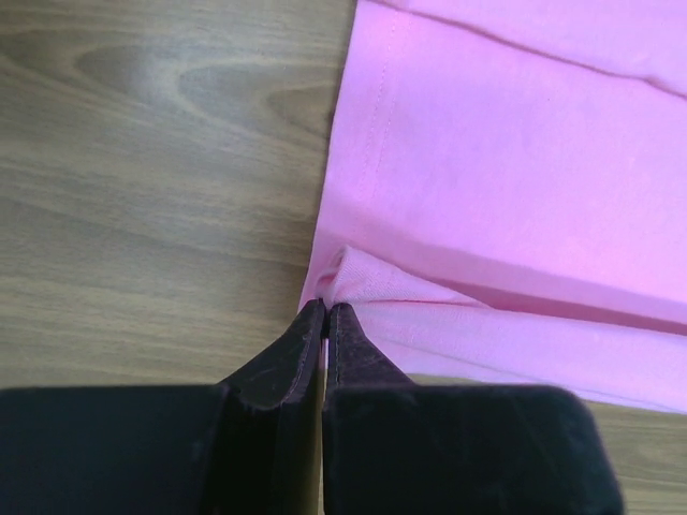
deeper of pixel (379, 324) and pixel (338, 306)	Pixel (379, 324)
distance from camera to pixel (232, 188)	0.17 metres
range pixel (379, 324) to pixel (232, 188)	0.09 metres
